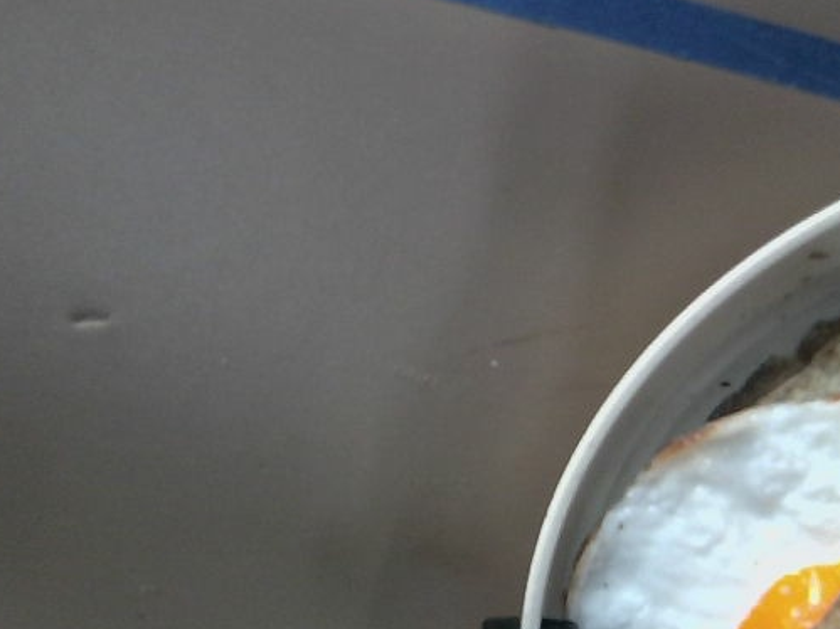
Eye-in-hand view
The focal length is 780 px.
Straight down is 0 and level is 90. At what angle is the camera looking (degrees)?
approximately 10 deg
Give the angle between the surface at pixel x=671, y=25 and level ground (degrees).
approximately 0 deg
